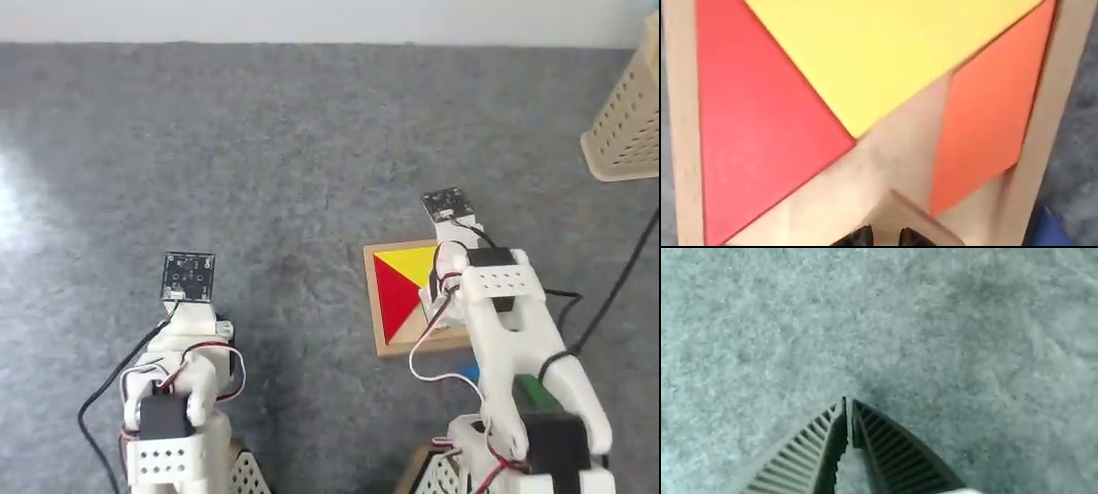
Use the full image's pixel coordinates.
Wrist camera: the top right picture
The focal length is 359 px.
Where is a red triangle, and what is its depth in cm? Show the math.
Pixel: (751, 125)
Edge pixels: (699, 122), (835, 117)
Apparent size = √((835 - 699)² + (122 - 117)²) = 136 px
Actual size ≈ 4.3 cm
Distance = focal length × actual size / apparent size = 359 × 4.3 / 136 = 11.4 cm
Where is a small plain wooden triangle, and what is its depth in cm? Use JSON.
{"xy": [917, 220], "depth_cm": 13.1}
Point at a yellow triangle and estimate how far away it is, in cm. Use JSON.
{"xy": [878, 47], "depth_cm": 10.5}
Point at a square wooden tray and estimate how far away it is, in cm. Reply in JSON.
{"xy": [684, 229], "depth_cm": 12.9}
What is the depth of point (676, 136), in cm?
11.8
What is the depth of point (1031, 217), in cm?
13.3
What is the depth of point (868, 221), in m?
0.132
